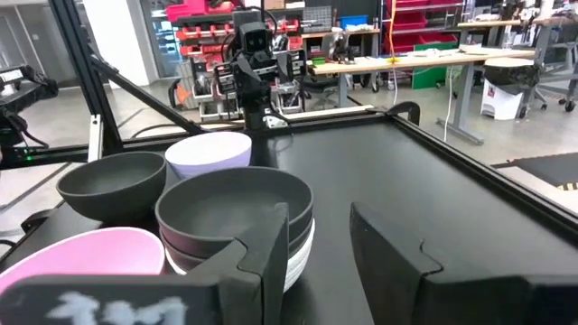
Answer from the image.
> Which of these two is closer to the gripper's fingertips: the white bowl at 298,261 or the black top bowl at 119,204?
the white bowl
> Is the pink bowl at 117,251 currently positioned left of the claw?
yep
> Hey, if I nudge the gripper 7.5 cm forward, are the fingertips going to end up past the pink bowl at 117,251?
nope
> What's the vertical direction in the image for the gripper to approach the pink bowl at 117,251?
down
